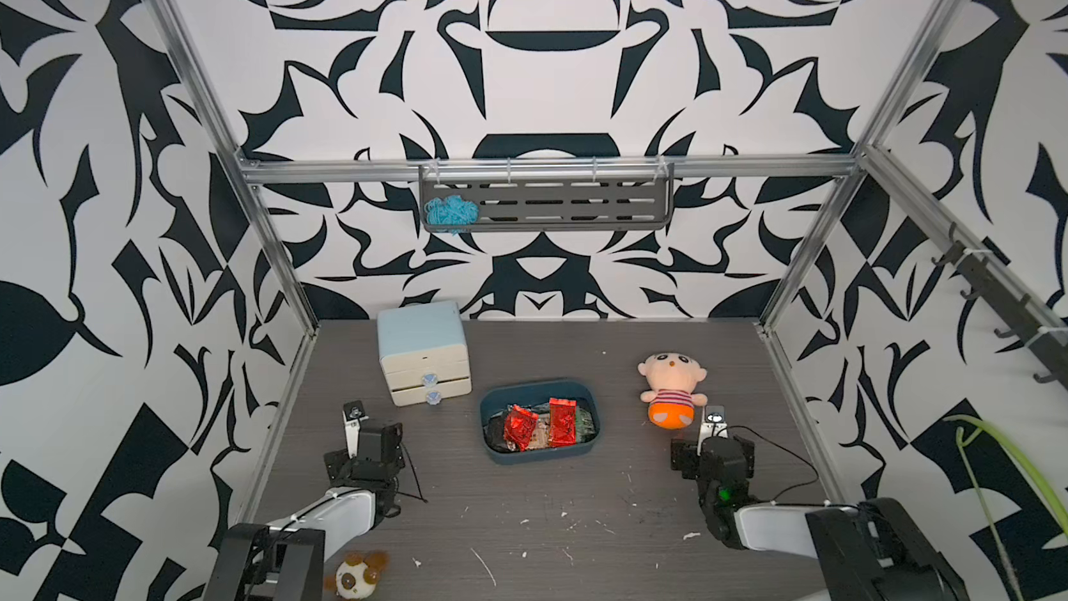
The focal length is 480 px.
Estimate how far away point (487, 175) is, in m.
0.949
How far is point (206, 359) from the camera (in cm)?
87.5
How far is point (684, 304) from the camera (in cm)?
124.3
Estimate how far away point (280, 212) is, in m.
1.024
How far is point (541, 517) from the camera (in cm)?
91.1
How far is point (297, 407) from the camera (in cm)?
107.4
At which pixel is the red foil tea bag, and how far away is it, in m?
(520, 424), 0.946 m
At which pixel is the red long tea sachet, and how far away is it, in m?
(562, 413), 0.993 m
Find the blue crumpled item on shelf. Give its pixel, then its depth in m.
(454, 211), 0.920 m
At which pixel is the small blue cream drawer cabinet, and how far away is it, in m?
(422, 351), 0.967 m
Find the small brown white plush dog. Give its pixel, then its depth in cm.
(355, 580), 80.2 cm
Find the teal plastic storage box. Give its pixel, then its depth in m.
(495, 398), 1.012 m
